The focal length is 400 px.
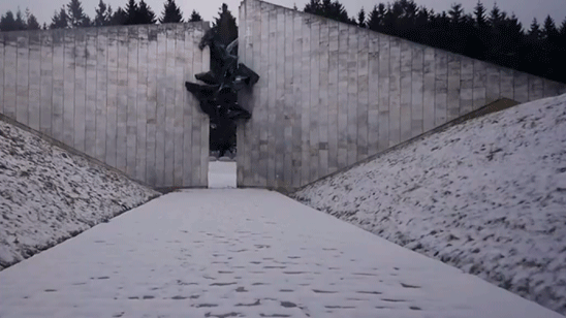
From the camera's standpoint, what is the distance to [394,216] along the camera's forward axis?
636 cm

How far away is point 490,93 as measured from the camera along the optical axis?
12466 millimetres

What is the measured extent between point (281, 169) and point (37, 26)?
60663mm

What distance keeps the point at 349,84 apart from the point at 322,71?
89 centimetres

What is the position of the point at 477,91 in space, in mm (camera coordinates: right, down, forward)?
(5235, -1864, 12464)

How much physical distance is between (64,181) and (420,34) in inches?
1376

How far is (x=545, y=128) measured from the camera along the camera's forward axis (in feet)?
22.1

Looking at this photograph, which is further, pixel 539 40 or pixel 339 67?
pixel 539 40

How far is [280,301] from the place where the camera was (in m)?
2.87

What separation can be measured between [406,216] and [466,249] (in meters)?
1.73

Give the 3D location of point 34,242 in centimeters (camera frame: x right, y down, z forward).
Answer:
(-284, 95, 410)

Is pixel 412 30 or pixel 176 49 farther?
pixel 412 30

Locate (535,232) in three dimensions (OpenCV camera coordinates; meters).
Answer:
(2.23, 0.68, 4.12)

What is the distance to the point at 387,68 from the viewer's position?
12.7 metres

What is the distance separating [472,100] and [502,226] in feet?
28.7

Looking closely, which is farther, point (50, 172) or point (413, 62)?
point (413, 62)

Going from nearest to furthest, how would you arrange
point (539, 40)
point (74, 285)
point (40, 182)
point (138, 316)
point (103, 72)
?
point (138, 316) → point (74, 285) → point (40, 182) → point (103, 72) → point (539, 40)

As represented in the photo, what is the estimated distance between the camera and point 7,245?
3.72 m

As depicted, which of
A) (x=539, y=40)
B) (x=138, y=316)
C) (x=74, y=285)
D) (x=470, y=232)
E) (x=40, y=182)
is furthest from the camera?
(x=539, y=40)

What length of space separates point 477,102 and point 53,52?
485 inches

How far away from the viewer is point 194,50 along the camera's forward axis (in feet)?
40.7

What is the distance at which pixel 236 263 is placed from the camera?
151 inches

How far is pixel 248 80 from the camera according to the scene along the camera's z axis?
1259cm
